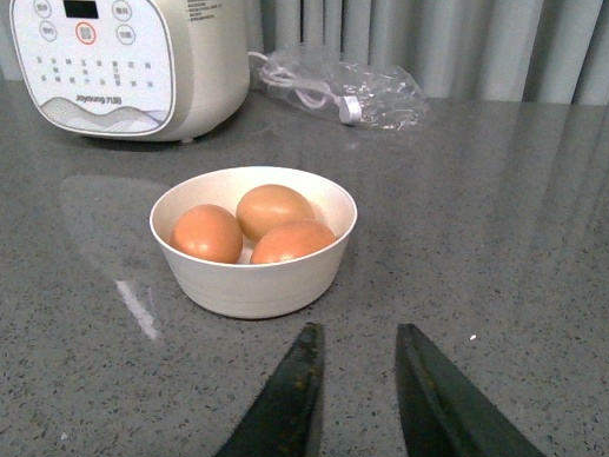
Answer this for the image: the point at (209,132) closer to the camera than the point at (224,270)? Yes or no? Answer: No
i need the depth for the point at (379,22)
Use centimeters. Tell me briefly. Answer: Its depth is about 63.2 cm.
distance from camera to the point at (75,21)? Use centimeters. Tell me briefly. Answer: The point at (75,21) sits about 40.4 cm away.
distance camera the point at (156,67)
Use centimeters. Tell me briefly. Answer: Depth: 41.6 cm.
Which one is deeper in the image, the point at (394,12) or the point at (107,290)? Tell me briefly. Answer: That's the point at (394,12).
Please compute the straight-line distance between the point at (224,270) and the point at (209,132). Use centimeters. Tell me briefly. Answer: Just about 33.2 cm.
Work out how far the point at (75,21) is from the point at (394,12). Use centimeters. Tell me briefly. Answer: I'd say 40.1 cm.
